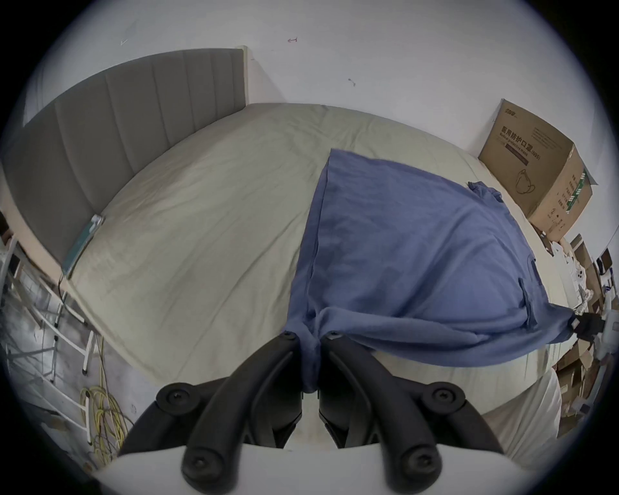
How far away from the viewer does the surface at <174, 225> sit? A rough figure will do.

0.23m

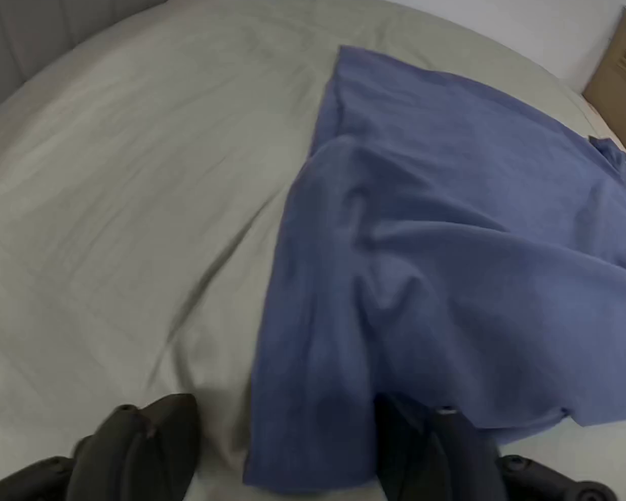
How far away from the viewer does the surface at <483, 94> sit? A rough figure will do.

0.25m

